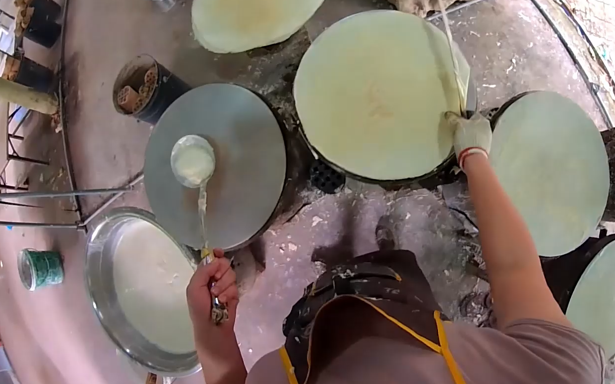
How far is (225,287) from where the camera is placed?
1.247ft

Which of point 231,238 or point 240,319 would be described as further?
point 240,319

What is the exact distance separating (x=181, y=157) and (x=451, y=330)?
0.525m

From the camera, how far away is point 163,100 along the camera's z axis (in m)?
1.228

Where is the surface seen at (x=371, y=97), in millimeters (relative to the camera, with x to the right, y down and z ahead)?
(129, -193, 596)

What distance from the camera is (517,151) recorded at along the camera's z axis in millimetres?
541

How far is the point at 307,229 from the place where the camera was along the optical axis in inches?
57.89

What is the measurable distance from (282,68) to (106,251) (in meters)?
0.946

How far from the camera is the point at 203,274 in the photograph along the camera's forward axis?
38.3cm

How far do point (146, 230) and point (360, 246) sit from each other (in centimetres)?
95.1

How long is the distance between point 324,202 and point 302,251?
10.32 inches

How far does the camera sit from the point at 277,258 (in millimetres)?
1493

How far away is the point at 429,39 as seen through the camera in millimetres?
578

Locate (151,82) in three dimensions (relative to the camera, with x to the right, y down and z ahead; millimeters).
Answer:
(-770, -500, 1263)

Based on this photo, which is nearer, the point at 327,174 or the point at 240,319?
the point at 327,174

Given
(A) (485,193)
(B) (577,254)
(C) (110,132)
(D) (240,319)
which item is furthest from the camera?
(C) (110,132)

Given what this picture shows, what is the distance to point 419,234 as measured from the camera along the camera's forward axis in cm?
138.7

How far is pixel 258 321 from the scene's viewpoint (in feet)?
5.054

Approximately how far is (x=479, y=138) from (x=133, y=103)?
139.2 cm

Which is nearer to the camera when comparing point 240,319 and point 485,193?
point 485,193

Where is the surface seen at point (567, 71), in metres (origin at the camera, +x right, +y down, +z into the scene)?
(1.587, -0.715, 1.247)

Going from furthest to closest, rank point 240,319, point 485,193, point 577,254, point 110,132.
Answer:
1. point 110,132
2. point 240,319
3. point 577,254
4. point 485,193

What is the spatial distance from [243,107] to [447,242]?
3.803ft
